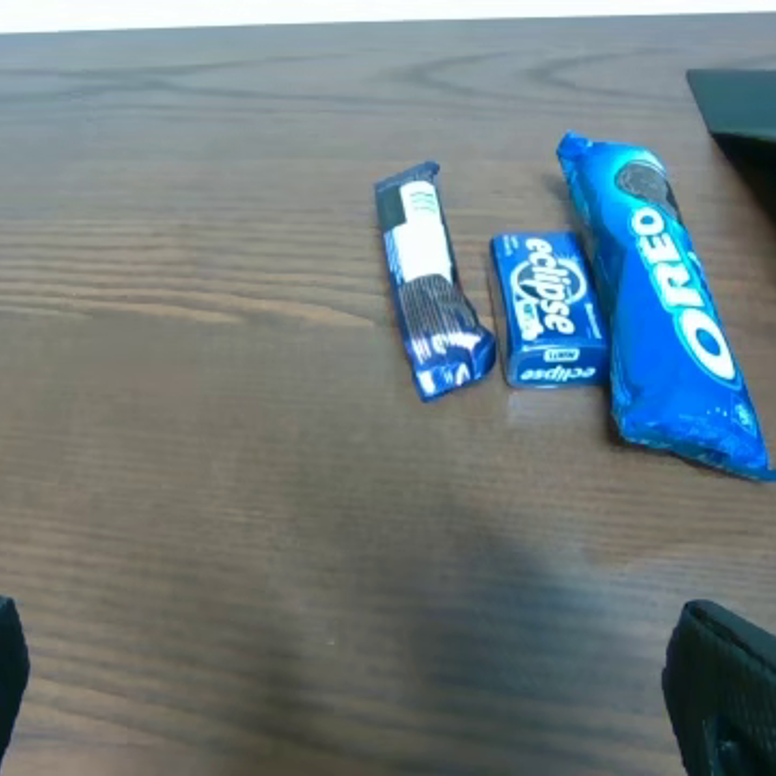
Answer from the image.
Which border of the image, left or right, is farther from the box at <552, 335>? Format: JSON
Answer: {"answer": "left"}
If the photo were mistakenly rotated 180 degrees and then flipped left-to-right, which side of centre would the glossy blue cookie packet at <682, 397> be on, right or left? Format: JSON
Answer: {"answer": "right"}
